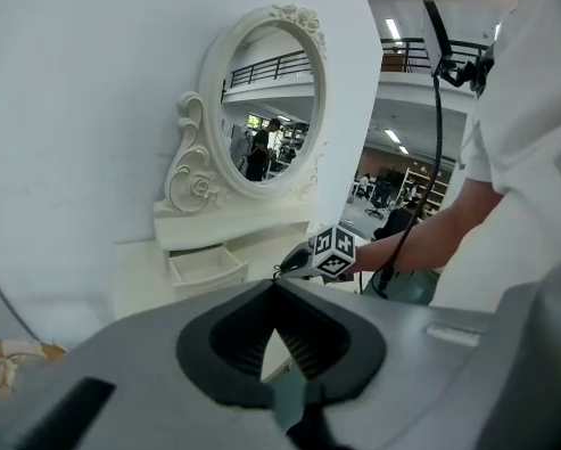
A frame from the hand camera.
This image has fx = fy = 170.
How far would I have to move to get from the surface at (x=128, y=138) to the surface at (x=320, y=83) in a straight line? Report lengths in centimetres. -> 79.4
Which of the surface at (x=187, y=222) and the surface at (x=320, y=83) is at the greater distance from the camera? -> surface at (x=320, y=83)
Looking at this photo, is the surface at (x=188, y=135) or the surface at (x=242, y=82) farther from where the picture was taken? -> surface at (x=242, y=82)
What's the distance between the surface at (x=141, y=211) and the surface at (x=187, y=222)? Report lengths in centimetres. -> 14.3
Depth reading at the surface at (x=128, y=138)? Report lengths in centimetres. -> 29.4
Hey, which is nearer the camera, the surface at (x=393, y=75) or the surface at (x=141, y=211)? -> surface at (x=141, y=211)
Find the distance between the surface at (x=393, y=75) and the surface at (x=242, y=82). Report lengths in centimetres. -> 407.5
